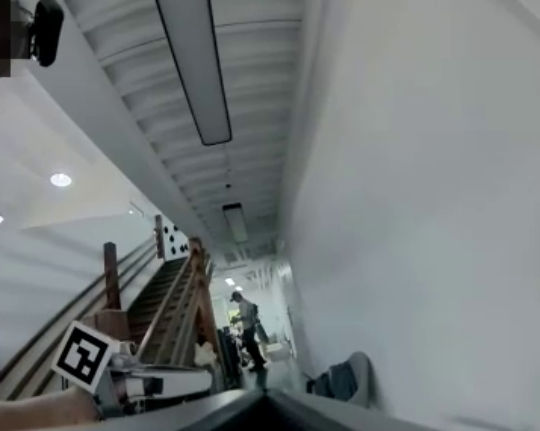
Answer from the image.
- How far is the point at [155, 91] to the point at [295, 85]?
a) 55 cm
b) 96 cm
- b
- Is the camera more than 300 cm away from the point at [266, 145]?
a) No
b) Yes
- a
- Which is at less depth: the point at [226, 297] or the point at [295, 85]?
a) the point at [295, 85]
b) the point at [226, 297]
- a
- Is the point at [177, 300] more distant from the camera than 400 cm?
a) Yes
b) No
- b
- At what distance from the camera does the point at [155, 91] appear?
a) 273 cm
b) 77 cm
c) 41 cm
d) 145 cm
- d
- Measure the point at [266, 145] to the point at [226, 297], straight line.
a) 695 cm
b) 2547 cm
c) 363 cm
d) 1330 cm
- c
